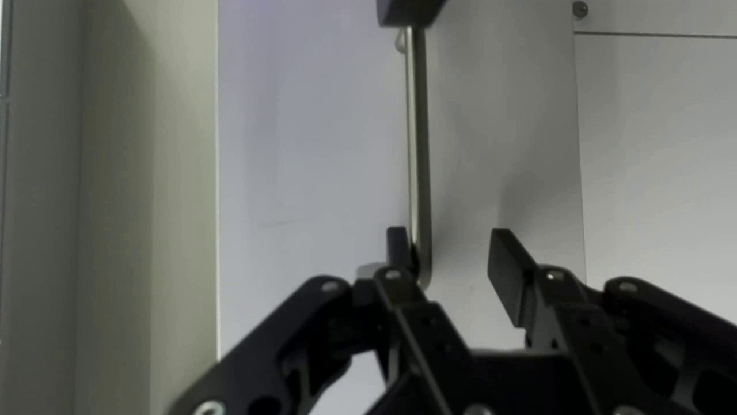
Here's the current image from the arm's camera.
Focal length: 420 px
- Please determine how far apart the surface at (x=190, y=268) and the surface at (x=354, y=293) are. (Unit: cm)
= 101.4
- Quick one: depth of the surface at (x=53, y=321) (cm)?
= 92.1
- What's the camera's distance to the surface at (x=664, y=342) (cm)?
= 11.3
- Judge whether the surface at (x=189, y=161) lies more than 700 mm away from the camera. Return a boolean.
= true
